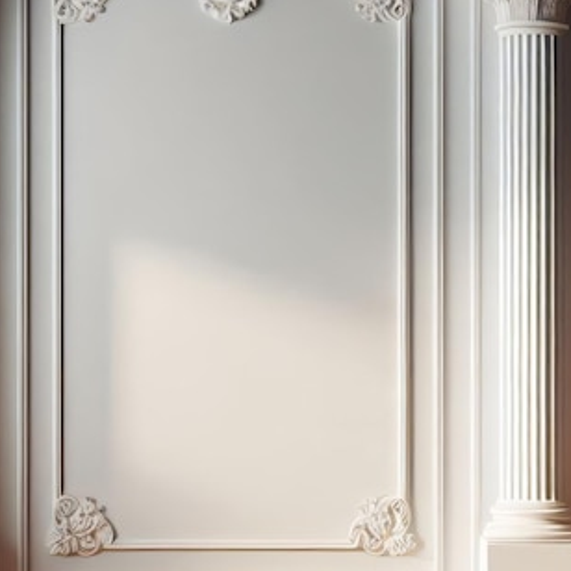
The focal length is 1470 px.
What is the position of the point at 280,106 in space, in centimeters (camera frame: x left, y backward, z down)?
(2, -654, -79)

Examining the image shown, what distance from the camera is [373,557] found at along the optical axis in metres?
6.48

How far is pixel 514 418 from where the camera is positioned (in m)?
6.38

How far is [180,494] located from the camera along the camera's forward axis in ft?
21.2

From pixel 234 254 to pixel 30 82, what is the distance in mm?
1184

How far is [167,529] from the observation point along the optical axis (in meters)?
6.46

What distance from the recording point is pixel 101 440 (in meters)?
6.46

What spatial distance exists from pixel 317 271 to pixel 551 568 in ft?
5.33

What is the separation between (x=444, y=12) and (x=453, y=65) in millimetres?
240

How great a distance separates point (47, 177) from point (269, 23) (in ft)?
3.93

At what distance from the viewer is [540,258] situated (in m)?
6.38

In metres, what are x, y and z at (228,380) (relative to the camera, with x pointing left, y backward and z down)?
(0.25, -6.49, 0.42)

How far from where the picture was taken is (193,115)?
21.4ft

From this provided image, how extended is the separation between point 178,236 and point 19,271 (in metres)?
0.72

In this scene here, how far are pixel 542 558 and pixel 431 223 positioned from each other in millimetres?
1530

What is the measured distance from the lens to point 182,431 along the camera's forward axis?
21.3 feet

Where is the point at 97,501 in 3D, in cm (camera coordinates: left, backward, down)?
(83, -645, 96)

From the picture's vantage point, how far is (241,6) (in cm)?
653
